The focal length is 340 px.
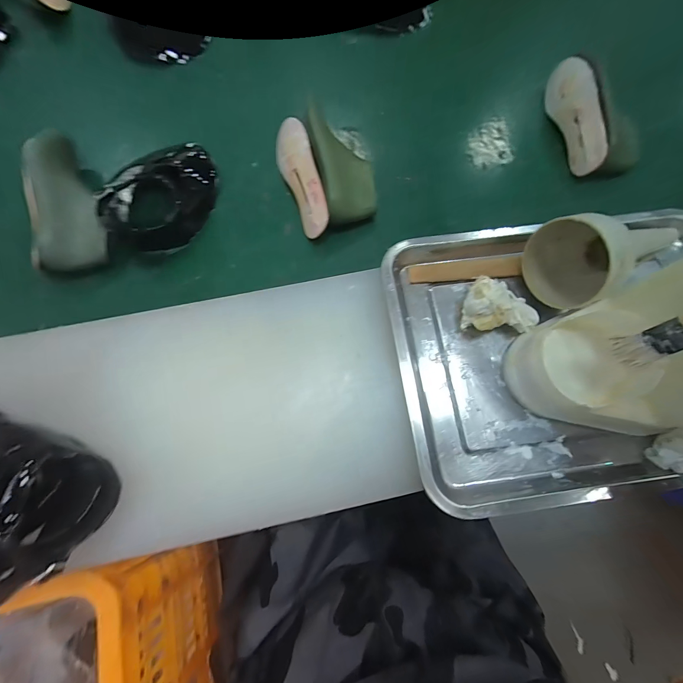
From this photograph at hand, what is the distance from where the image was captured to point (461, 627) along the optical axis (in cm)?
33.1

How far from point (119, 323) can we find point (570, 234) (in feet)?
1.649

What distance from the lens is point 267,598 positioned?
37.6cm

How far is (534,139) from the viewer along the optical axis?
1.734 feet

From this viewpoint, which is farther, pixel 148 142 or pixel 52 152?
pixel 148 142

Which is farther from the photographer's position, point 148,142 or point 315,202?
point 148,142

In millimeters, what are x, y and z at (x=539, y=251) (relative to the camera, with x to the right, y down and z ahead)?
(220, -100, 373)

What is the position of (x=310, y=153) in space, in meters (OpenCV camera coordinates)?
(-0.041, -0.249, 0.443)

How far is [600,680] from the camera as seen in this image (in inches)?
33.15

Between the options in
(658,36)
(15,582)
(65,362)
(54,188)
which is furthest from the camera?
(658,36)

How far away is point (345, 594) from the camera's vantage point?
35.4cm

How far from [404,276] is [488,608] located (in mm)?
377

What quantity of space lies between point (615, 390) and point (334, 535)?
33.5 cm

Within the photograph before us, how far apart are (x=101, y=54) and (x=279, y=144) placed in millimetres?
424

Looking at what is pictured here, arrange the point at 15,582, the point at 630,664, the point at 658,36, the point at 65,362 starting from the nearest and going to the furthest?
the point at 15,582
the point at 65,362
the point at 658,36
the point at 630,664

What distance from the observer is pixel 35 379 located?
1.108 ft

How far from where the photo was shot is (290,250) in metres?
0.458

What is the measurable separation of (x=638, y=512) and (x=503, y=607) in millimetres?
830

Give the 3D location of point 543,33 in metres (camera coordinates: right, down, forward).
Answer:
(0.462, -0.706, 0.768)

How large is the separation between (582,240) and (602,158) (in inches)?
7.63

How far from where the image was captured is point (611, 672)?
2.762 feet

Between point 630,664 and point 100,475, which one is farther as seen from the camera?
point 630,664

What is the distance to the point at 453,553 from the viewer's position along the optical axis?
40.4 cm
